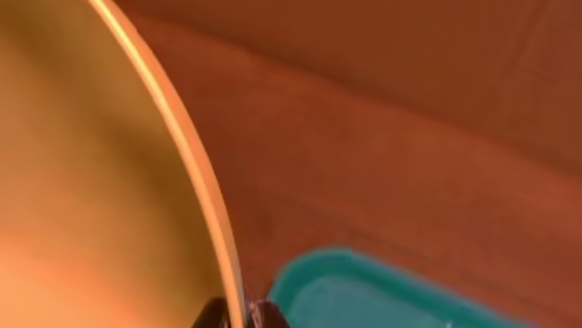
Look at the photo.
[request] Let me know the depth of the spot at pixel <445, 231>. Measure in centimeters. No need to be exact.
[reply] roughly 43 cm
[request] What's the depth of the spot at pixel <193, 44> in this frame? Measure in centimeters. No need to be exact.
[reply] roughly 55 cm
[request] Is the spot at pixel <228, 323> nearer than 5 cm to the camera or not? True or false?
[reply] false
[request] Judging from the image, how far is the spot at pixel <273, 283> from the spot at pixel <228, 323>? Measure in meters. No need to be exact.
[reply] roughly 0.29 m
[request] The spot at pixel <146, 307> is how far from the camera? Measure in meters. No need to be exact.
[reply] roughly 0.12 m
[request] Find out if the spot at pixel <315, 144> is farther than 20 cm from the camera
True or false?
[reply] true
